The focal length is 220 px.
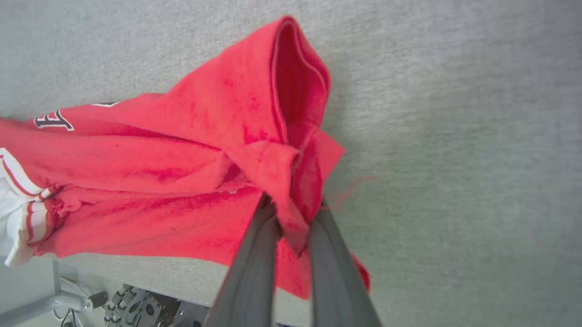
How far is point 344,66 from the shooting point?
0.12 metres

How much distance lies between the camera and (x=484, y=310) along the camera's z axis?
10.5 cm

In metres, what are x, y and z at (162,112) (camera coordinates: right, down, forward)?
(-0.079, -0.030, 0.136)

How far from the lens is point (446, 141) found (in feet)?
0.35

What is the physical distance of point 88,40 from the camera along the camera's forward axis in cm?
19.1

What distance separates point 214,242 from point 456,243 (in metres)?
0.14

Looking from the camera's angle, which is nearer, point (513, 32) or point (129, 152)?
point (513, 32)

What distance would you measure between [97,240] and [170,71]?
0.17 meters

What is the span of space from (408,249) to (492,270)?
0.04 m

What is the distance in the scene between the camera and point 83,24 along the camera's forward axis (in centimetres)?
19.5

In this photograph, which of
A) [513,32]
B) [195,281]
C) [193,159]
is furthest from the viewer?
[195,281]

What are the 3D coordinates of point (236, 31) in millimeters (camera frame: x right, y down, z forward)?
(-33, -81, 137)

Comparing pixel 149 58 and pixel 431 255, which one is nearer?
pixel 431 255

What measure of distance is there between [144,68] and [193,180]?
97mm

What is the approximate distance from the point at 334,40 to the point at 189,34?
0.324ft

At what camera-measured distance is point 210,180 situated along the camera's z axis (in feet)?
0.44

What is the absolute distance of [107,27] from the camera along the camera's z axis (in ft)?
0.60

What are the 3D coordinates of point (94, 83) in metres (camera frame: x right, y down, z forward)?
(-0.168, -0.067, 0.185)

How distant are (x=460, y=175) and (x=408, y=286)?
6.4cm

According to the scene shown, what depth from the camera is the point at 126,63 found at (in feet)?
0.56

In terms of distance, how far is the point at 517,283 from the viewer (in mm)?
99

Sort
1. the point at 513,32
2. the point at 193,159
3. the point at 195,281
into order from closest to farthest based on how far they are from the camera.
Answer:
1. the point at 513,32
2. the point at 193,159
3. the point at 195,281
